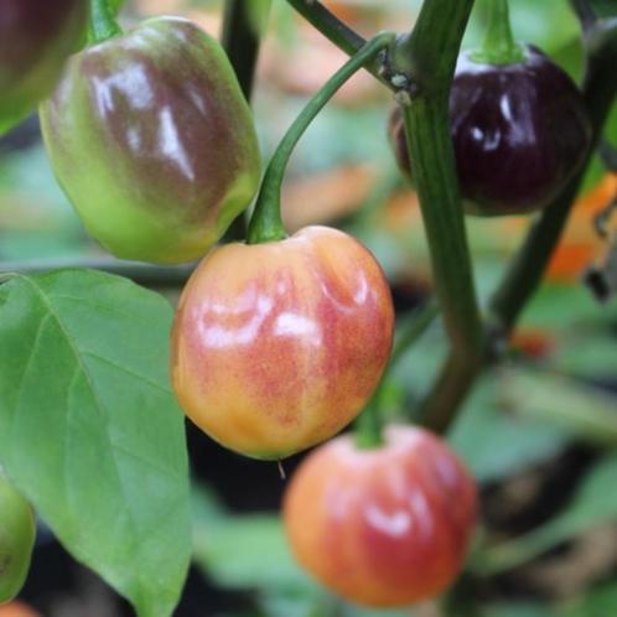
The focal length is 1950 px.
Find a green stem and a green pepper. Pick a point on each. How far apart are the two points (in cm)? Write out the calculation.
Green stem: at (289, 141), depth ≈ 22.5 cm
Green pepper: at (154, 141), depth ≈ 21.6 cm
Offset across the image ≈ 1.5 cm
Depth offset = 22.5 − 21.6 = 0.9 cm
Distance = √(offset across the image² + depth offset²) = √(1.5² + 0.9²) = 1.7 cm
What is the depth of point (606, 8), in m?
0.307
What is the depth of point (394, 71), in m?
0.228
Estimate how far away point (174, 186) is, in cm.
21.8
